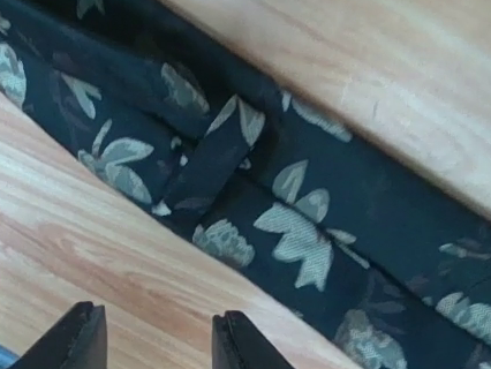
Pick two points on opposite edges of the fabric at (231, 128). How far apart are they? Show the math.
True size ≈ 6.0 cm
Endpoints: (167, 226), (266, 76)
Size in the image = √((266 - 167)² + (226 - 76)²) = 180 px
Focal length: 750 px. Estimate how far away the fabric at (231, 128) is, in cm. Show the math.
Depth = focal length · true size / size in the image = 750 · 6.0 / 180 = 25.0 cm
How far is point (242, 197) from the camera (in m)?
0.242
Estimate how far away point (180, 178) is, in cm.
24.0
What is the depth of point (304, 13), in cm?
21.0
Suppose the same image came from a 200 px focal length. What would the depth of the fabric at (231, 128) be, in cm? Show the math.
Depth = focal length · true size / size in the image = 200 · 6.0 / 180 = 6.7 cm
